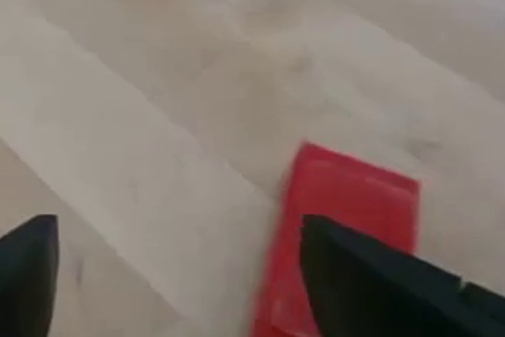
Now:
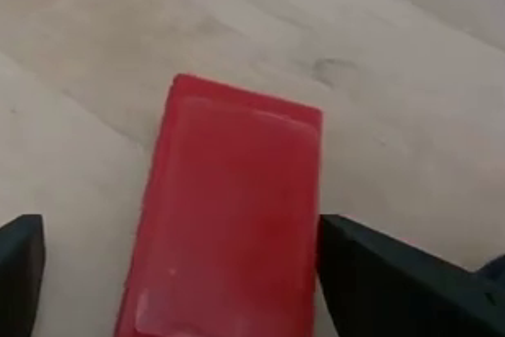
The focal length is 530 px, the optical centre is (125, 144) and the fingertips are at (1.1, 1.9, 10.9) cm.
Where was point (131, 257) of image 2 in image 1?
[262, 276]
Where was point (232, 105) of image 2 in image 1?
[347, 170]
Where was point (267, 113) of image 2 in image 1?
[375, 180]
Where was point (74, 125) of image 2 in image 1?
[219, 175]
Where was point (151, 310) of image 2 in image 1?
[282, 313]
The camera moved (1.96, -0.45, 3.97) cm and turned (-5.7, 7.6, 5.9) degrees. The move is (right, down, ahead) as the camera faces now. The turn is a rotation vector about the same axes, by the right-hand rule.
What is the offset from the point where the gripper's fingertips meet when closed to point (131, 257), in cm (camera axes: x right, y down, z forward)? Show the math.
Same point in image 1: (262, 276)
Lens distortion: small
With the camera's turn undone = (262, 276) rotated by (5.7, -7.6, -5.9) degrees = (197, 208)
Shift in x = 197 - 131 = 66 px
Pixels from centre = 197 - 125 = 72 px
Depth = (focal length * move right - pixels from centre * move ahead) / shift = (530 * 1.96 - 72 * 3.97) / 66 = (1038.8 - 285.84) / 66 = 752.96 / 66 = 11.4 cm
Right of the camera = (x - centre x) * depth / focal length = (131 - 125) * 11.4 / 530 = 0.1 cm
Down from the camera = (y - centre y) * depth / focal length = (257 - 144) * 11.4 / 530 = 2.4 cm
Offset = (right, down, depth) - fingertips = (0.1, 2.4, 11.4) - (1.1, 1.9, 10.9) = (-1.0, 0.5, 0.5) cm
Between the fingers? yes
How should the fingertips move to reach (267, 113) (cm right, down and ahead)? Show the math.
Same point in image 1: (375, 180)
Lens distortion: small, but the shift is too small to rely on once the turn is undone
Depth by eye ≈ 11.7 cm
Right of the camera = (x - centre x) * depth / focal length = (267 - 125) * 11.7 / 530 = 3.1 cm
Down from the camera = (y - centre y) * depth / focal length = (113 - 144) * 11.7 / 530 = -0.7 cm
Offset = (right, down, depth) - fingertips = (3.1, -0.7, 11.7) - (1.1, 1.9, 10.9) = (2.0, -2.6, 0.8) cm
Between the fingers? no
